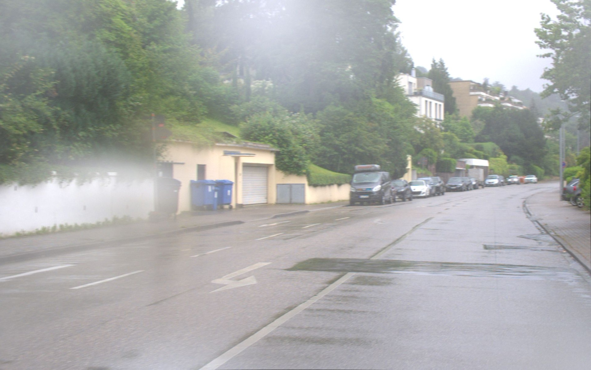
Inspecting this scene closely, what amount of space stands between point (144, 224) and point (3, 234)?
765cm

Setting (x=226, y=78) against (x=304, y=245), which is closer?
(x=304, y=245)

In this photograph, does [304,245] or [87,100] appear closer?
[304,245]

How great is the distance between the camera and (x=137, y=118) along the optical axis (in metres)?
33.2

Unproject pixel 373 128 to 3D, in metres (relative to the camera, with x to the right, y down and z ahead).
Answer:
(5.55, -3.64, 73.45)

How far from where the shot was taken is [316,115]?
64385mm

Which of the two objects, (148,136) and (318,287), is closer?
(318,287)

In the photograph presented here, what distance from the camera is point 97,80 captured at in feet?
99.1

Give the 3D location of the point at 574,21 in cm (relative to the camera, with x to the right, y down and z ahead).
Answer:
(769, -433, 2883)

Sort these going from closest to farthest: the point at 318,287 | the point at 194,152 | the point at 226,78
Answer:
the point at 318,287 < the point at 194,152 < the point at 226,78

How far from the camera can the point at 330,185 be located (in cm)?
6311

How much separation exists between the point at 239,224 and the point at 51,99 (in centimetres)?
1018

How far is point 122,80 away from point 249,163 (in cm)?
2104

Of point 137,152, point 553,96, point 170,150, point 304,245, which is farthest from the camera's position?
point 170,150

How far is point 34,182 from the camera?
1026 inches

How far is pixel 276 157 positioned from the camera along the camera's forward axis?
2256 inches

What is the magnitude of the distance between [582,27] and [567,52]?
75.8 inches

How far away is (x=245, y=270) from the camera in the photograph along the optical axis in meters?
16.6

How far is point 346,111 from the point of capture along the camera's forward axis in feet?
239

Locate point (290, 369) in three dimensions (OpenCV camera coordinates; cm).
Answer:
(-3, 145, 819)

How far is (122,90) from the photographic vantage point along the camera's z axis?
3158cm

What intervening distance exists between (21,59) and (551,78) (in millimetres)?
14173

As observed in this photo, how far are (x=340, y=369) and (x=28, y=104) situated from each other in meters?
19.1
